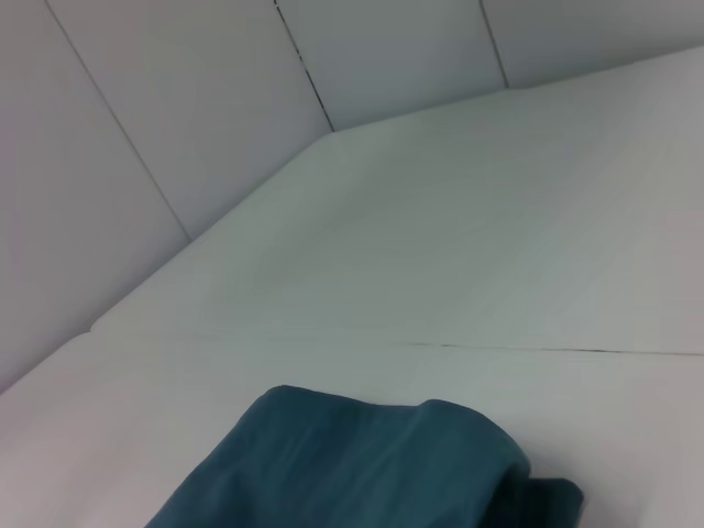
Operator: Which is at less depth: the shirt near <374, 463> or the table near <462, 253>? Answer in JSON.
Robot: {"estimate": "shirt"}
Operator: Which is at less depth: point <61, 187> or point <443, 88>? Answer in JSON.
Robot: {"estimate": "point <61, 187>"}
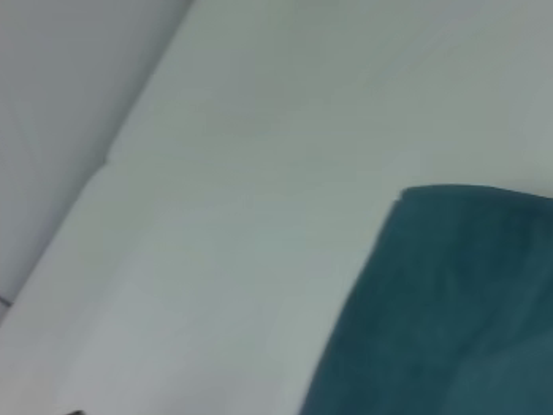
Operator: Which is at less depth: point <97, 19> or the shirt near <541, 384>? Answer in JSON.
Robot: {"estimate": "shirt near <541, 384>"}
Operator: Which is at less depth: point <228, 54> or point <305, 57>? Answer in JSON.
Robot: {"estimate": "point <305, 57>"}
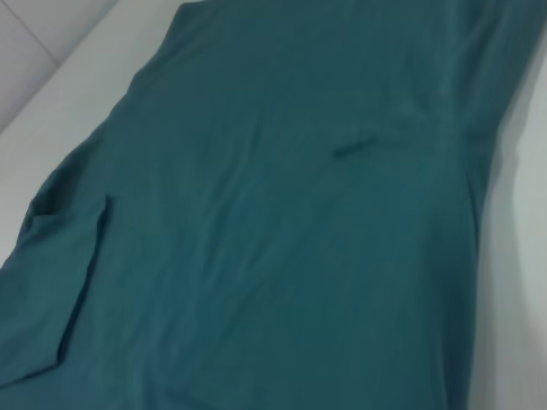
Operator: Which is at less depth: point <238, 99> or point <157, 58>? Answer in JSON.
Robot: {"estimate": "point <238, 99>"}
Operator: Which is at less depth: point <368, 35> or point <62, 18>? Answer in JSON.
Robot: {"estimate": "point <368, 35>"}
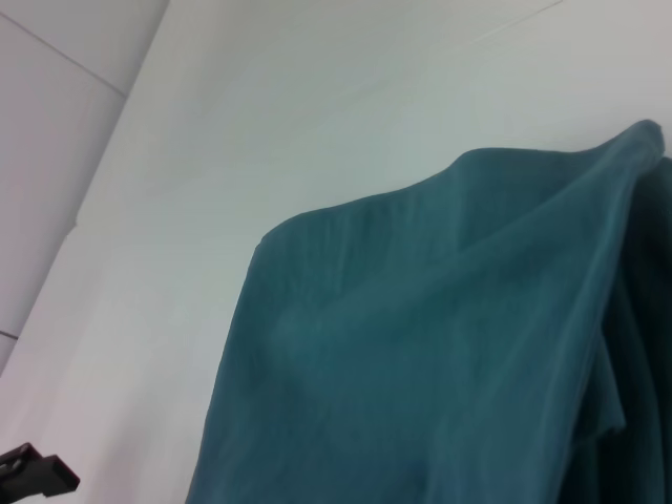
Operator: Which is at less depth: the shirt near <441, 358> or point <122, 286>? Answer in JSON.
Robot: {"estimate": "shirt near <441, 358>"}
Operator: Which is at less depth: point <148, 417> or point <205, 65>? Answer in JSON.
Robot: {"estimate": "point <148, 417>"}
